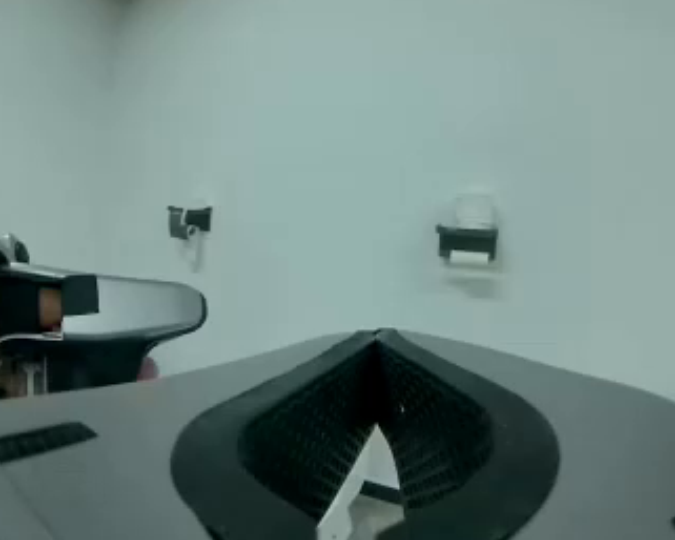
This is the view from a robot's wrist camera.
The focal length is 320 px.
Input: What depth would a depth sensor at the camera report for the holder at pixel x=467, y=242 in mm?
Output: Roughly 877 millimetres.
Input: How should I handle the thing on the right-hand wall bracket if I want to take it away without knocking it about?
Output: Grip it gently and ease it clear of the dark bracket without pulling hard on the wall mounting.
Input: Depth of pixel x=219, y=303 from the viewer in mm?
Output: Maybe 1362 millimetres.
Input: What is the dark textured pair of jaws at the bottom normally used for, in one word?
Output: Gripping
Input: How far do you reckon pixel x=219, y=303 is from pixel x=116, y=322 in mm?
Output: Around 1277 millimetres.
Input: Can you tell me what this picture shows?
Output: A pale wall with two small dark fixtures holding white items, seen past a grey and black gripper, with part of another dark and silver device at the left.
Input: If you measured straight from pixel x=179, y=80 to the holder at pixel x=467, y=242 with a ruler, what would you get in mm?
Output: Estimated: 1496 millimetres.
